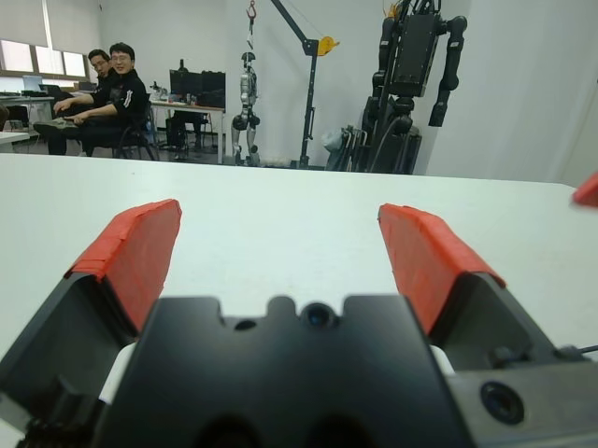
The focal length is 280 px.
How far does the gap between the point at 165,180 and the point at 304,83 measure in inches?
83.64

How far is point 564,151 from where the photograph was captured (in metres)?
2.163

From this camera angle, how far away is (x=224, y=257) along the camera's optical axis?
0.942ft

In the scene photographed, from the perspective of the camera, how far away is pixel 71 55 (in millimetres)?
3612

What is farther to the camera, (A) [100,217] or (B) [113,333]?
(A) [100,217]

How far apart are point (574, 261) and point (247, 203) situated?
1.503 feet

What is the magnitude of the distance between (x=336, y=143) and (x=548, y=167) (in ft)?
5.592

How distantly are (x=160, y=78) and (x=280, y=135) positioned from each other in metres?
2.087

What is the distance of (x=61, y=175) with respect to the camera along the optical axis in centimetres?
49.5

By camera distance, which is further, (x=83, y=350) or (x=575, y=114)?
(x=575, y=114)

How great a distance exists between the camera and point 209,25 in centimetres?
324.6

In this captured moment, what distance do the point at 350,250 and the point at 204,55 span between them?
12.642ft

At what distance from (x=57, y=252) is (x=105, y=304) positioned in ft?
0.821

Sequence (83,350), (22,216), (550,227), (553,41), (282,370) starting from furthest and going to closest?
(553,41) → (550,227) → (22,216) → (83,350) → (282,370)

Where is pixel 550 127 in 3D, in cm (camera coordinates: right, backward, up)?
(207.1, -210.3, 82.7)

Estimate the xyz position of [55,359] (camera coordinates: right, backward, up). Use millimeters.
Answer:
(-50, -62, -28)

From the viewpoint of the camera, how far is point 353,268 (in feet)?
0.959

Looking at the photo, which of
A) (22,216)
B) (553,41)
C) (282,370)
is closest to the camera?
(282,370)

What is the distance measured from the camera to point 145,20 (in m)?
3.246

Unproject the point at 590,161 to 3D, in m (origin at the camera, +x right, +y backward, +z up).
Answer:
(2.356, -2.055, 0.565)

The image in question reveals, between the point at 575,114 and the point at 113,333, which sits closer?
the point at 113,333

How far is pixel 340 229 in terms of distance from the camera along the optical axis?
383mm

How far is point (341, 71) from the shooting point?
2.287 meters
